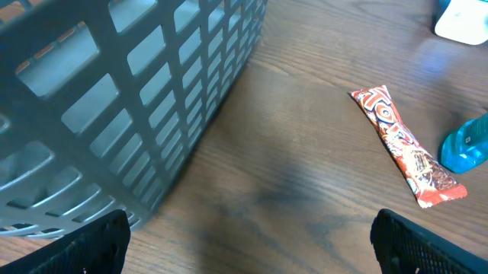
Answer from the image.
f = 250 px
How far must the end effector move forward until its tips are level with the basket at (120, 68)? 4.6 centimetres.
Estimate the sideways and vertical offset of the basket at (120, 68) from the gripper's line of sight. Left 5.8 centimetres, up 5.1 centimetres.
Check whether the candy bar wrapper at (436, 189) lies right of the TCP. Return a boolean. True
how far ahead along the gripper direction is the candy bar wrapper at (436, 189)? 14.8 centimetres.
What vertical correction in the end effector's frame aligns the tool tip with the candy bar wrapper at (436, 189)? Down 9.9 centimetres.
